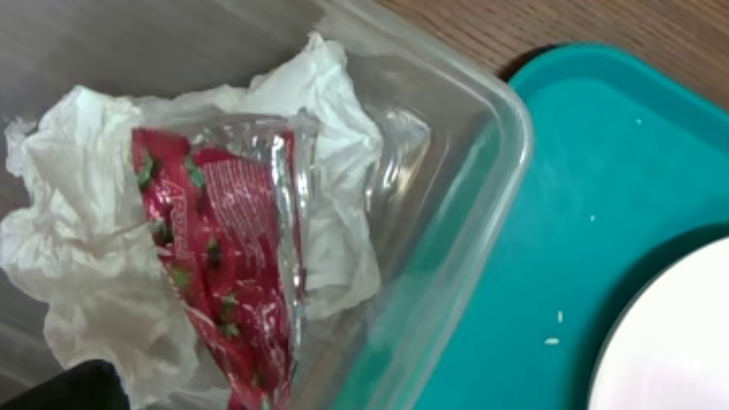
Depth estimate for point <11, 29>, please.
Roughly 28.9 centimetres.

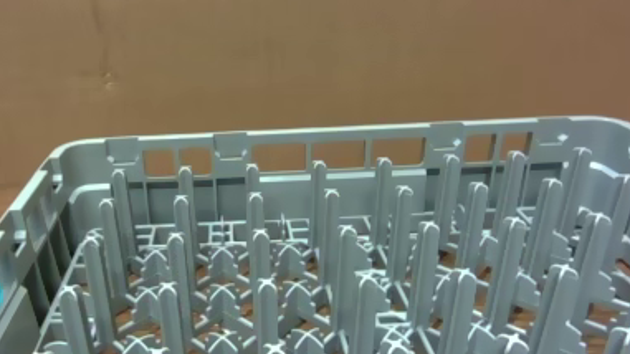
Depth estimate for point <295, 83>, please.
Roughly 58.5 centimetres.

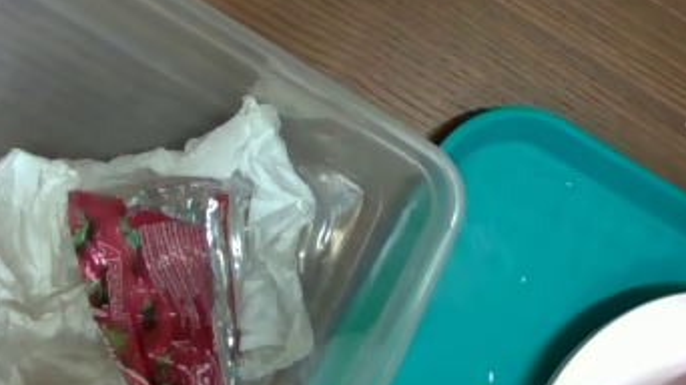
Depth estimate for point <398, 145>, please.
Roughly 20.6 centimetres.

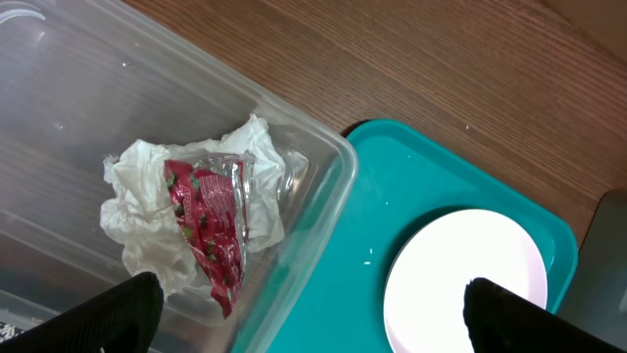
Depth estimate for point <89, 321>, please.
Roughly 6.6 centimetres.

